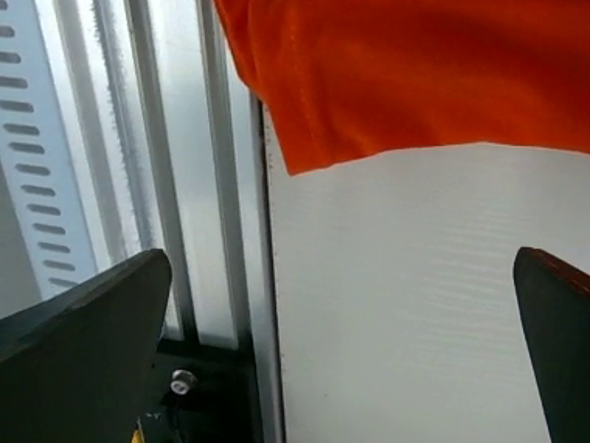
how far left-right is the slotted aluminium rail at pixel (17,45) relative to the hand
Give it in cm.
13.2 to the left
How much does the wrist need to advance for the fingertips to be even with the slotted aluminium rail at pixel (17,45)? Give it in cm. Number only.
12.1
